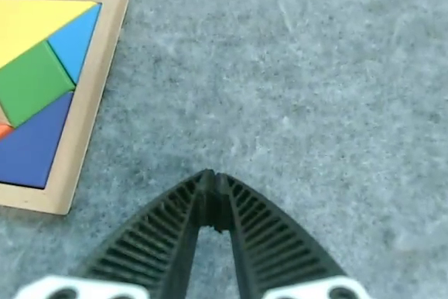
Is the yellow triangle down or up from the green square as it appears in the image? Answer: up
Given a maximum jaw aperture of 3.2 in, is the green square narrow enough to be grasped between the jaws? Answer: yep
